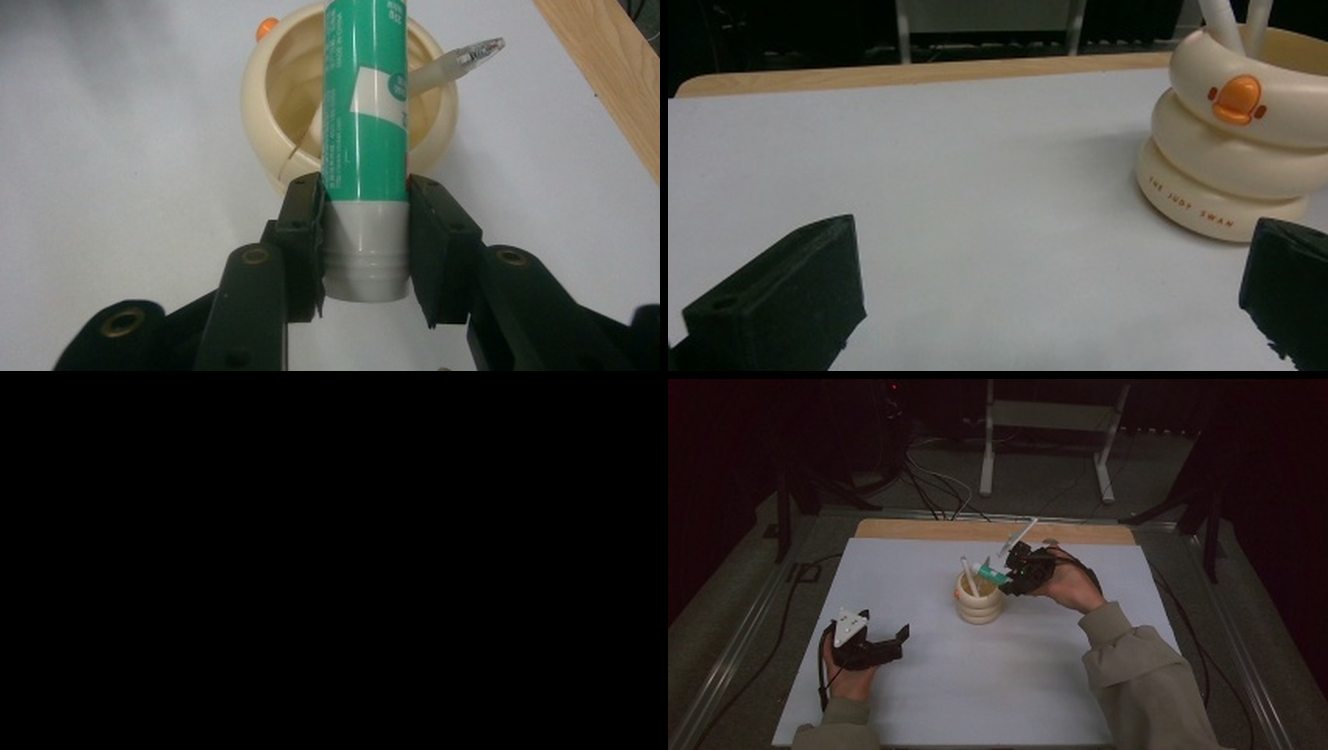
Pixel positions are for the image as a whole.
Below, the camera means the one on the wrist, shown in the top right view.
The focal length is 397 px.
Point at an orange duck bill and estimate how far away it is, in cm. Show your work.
Position in the image: (1236, 98)
Endpoints: (1237, 77), (1237, 124)
Size in pixels = 124 - 77 = 47 px
True size: about 2.1 cm
Depth = focal length * true size / size in pixels = 397 * 2.1 / 47 = 17.7 cm
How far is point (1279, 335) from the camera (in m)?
0.077
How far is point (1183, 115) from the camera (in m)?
0.211
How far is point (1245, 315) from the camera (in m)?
0.194
